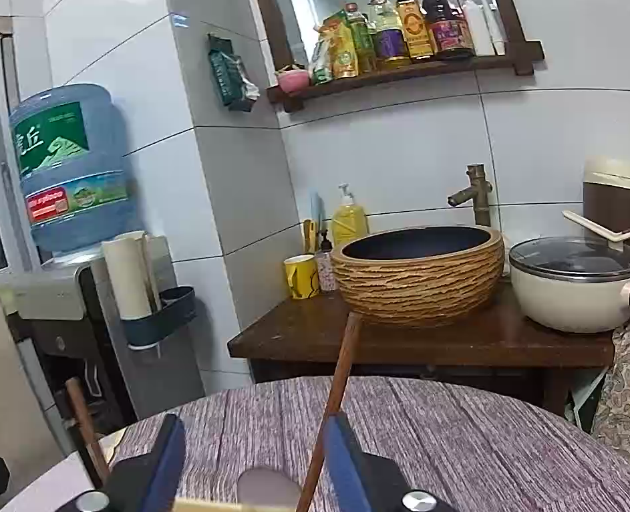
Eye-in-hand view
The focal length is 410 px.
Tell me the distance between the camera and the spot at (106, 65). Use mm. That's 887 mm.
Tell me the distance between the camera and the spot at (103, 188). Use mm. That's 810 mm.
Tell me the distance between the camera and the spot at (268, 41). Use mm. That's 1122 mm.
